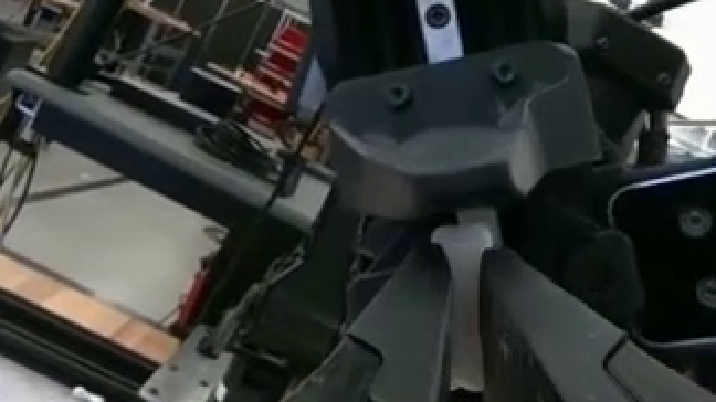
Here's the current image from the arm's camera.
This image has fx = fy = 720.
The distance from the trinket near <458, 257> to the point at <407, 286> is 0.014 m.
The 3D distance between the point at <588, 252> and the point at <498, 334> comes to 0.103 m.
The depth of the trinket near <458, 257> is 0.101 m.
As for the point at <407, 286> and the point at <588, 252>, the farther away is the point at <588, 252>.
distance from the point at <549, 197> to the point at <213, 98> is roughly 1.197 m
As far as I can tell, the point at <122, 248> is 3.398 m from the camera.
